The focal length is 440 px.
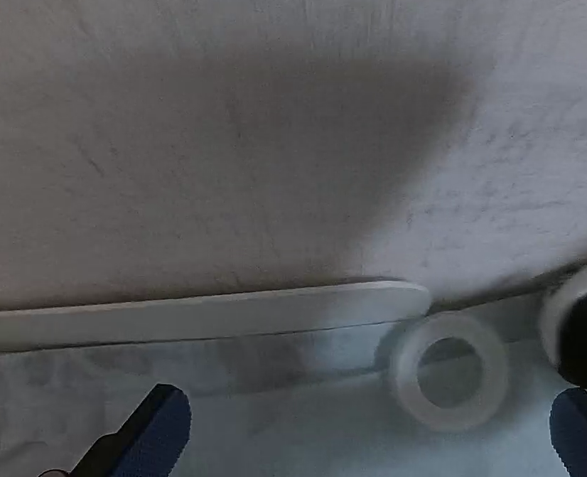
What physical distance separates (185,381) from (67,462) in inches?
4.04

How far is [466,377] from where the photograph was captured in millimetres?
211

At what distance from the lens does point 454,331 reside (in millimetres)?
214

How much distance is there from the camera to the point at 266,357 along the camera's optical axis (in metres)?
0.233

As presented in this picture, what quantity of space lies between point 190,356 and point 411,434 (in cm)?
12.9

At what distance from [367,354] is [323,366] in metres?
0.025

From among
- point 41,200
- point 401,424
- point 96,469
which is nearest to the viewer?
point 96,469

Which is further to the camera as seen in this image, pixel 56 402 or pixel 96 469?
pixel 56 402

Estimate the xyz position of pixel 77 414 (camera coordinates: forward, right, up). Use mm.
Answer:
(235, -140, -103)

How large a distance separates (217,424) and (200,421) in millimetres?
10

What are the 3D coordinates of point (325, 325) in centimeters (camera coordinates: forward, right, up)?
(22.6, 1.7, -4.5)

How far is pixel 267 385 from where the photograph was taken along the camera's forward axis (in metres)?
0.230

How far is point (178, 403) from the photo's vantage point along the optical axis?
4.45 inches

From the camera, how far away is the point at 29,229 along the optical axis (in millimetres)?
141

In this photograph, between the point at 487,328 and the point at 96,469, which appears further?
the point at 487,328

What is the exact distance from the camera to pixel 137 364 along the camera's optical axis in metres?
0.237

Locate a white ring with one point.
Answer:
(453, 382)

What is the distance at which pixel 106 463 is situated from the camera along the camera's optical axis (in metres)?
0.080
